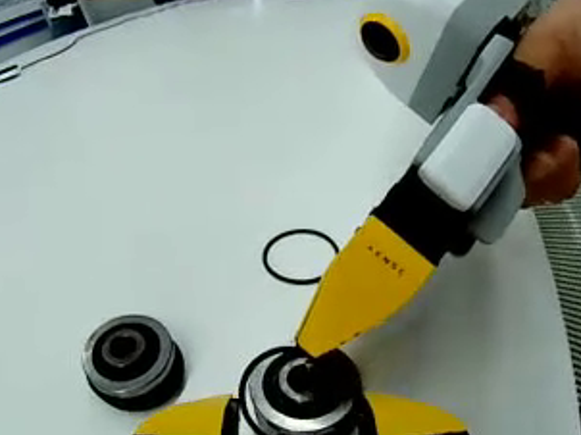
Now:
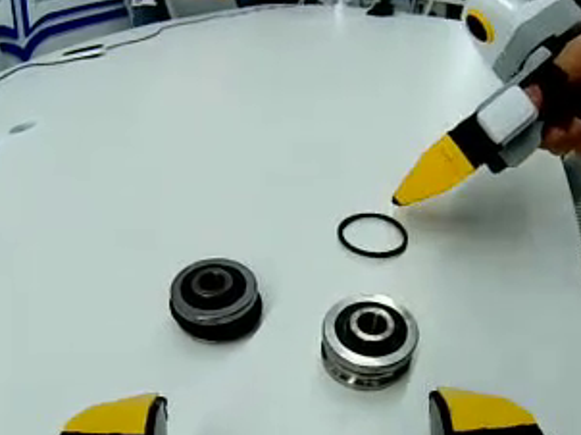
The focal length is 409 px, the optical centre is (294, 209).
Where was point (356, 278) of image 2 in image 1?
[282, 314]
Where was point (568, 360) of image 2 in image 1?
[534, 377]
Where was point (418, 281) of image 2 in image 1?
hidden
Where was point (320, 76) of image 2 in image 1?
[237, 72]
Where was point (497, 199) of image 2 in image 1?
hidden
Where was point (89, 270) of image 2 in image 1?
[8, 338]
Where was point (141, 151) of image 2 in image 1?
[52, 186]
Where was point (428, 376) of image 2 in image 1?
hidden
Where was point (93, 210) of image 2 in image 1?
[7, 265]
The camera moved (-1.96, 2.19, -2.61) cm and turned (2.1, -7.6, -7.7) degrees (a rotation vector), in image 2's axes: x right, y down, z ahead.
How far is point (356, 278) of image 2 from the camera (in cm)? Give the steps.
Same point in image 1: (282, 314)
Lens distortion: small
Without the rotation = (282, 314) rotated by (-2.1, 7.6, 7.7) degrees = (321, 331)
Disparity in y = 331 - 278 = 53 px
Pixels from centre = 331 - 209 = 122 px
Depth = (focal length * move down - pixels from centre * move ahead) / disparity = (409 * 2.19 - 122 * (-2.61)) / 53 = (895.71 - (-318.42)) / 53 = 1214.13 / 53 = 22.9 cm
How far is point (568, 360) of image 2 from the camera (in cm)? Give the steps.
Same point in image 1: (534, 377)
Lens distortion: too large to triangulate
Estimated depth: about 16.0 cm
